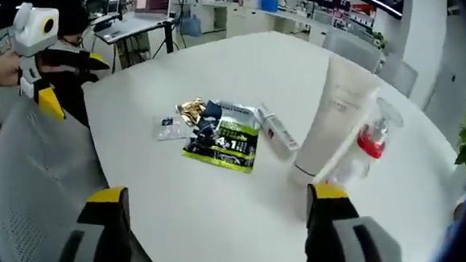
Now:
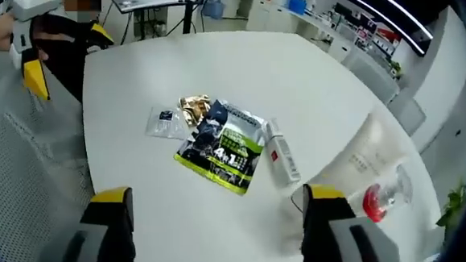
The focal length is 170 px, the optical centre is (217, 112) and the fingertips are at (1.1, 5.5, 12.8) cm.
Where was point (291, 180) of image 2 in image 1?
[291, 150]
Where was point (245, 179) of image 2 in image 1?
[248, 159]
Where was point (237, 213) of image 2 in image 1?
[246, 189]
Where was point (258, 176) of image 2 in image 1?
[260, 154]
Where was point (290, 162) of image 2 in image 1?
[286, 134]
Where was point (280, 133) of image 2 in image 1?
[272, 113]
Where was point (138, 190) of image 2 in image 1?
[152, 188]
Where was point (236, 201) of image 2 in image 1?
[243, 179]
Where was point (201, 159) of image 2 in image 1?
[206, 150]
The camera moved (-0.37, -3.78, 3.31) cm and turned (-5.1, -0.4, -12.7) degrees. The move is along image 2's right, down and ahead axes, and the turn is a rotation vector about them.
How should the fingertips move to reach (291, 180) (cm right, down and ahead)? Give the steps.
Same point in image 1: (291, 150)
Lens distortion: too large to triangulate
Estimated depth ≈ 21.7 cm
Right of the camera ≈ 10.9 cm
Down from the camera ≈ 10.0 cm
From the fingertips = (right, down, depth) − fingertips = (10.9, 10.0, 21.7) − (1.1, 5.5, 12.8) = (9.8, 4.5, 8.9) cm
Would closing now pinch that exact spot? no
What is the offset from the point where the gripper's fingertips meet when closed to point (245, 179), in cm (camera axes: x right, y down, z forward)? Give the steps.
Same point in image 1: (248, 159)
Lens distortion: too large to triangulate
Estimated depth ≈ 23.3 cm
Right of the camera ≈ 4.1 cm
Down from the camera ≈ 9.8 cm
From the fingertips = (right, down, depth) − fingertips = (4.1, 9.8, 23.3) − (1.1, 5.5, 12.8) = (3.0, 4.3, 10.5) cm
Would closing now pinch that exact spot? no
